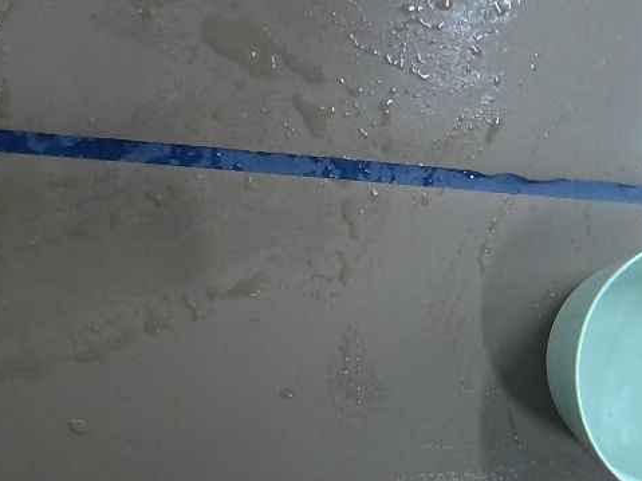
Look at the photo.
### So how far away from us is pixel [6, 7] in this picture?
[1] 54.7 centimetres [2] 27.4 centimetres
[2]

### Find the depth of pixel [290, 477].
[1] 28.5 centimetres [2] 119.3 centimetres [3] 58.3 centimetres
[1]

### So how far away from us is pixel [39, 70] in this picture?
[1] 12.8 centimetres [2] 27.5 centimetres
[2]

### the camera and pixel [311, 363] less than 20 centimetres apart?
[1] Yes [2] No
[2]

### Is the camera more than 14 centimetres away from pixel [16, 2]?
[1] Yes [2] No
[1]

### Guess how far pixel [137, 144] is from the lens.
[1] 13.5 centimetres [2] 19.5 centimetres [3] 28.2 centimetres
[3]

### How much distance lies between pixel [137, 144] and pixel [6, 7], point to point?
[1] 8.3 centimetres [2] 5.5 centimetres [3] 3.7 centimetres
[1]

